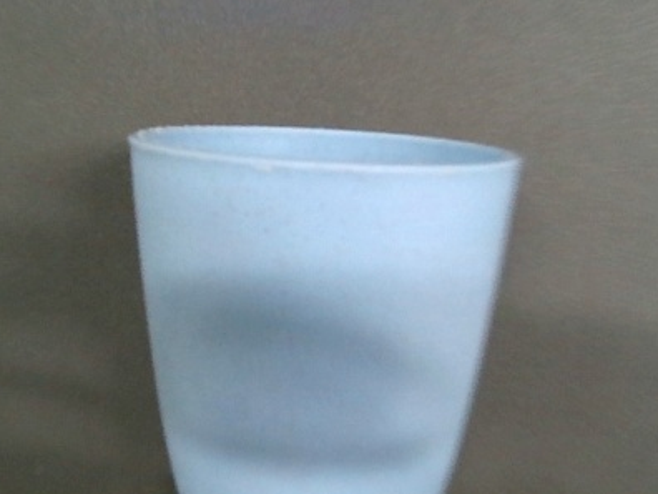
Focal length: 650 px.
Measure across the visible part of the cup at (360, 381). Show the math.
True size ~ 7.7 cm
Opposite edges: (157, 374), (474, 385)
Size in pixels = sqrt((474 - 157)**2 + (385 - 374)**2) = 317 px
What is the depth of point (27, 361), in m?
0.18
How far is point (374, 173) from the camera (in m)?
0.11
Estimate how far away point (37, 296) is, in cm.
17.3
